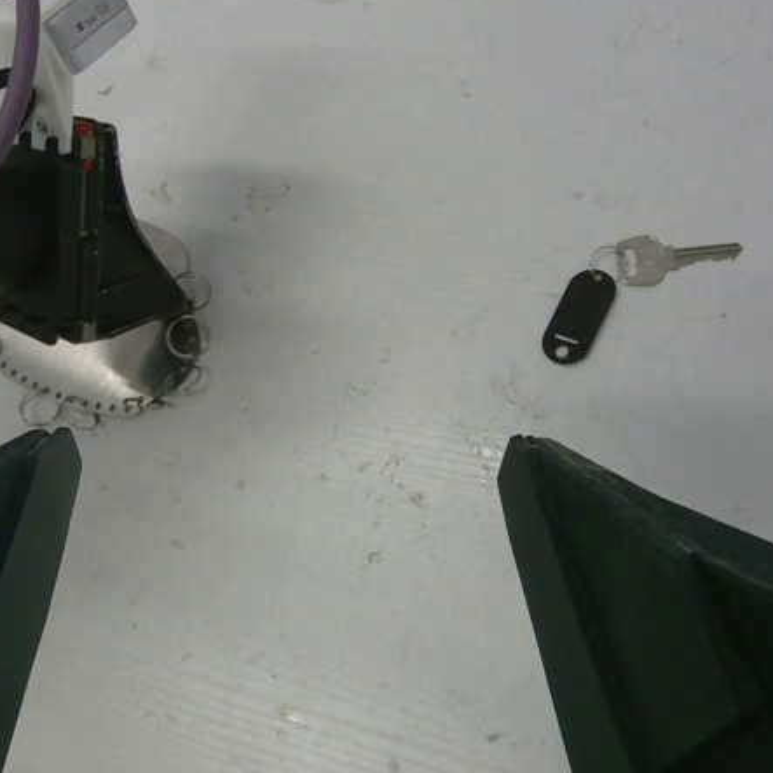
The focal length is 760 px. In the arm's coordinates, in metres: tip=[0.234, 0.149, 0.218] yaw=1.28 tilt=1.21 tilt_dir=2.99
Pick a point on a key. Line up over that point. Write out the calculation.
Key: at (648, 259)
Spot straight below the gripper: (459, 531)
Offset right in the image ~ 0.095 m
Offset up in the image ~ 0.122 m
Image right, in the arm's axes = (cos(yaw), sin(yaw)) = (cos(1.28), sin(1.28)) = (0.287, 0.958)
Image up, in the arm's axes = (-sin(yaw), cos(yaw)) = (-0.958, 0.287)
Move = offset right * image right + offset up * image up = 0.095 * (0.287, 0.958) + 0.122 * (-0.958, 0.287) = (-0.090, 0.126) m
Goal = tip + move = (0.234, 0.149) + (-0.090, 0.126) = (0.144, 0.275) m
Distance to move = sqrt((-0.090)**2 + 0.126**2) = 0.155 m
Lined up before moving (within 0.02 m)? 0.155 >= 0.02, so no
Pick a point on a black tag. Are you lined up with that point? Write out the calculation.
Black tag: at (587, 300)
Spot straight below the gripper: (459, 531)
Offset right in the image ~ 0.066 m
Offset up in the image ~ 0.103 m
Image right, in the arm's axes = (cos(yaw), sin(yaw)) = (cos(1.28), sin(1.28)) = (0.287, 0.958)
Image up, in the arm's axes = (-sin(yaw), cos(yaw)) = (-0.958, 0.287)
Move = offset right * image right + offset up * image up = 0.066 * (0.287, 0.958) + 0.103 * (-0.958, 0.287) = (-0.080, 0.093) m
Goal = tip + move = (0.234, 0.149) + (-0.080, 0.093) = (0.154, 0.242) m
Distance to move = sqrt((-0.080)**2 + 0.093**2) = 0.123 m
Lined up (within 0.02 m)? 0.123 >= 0.02, so no
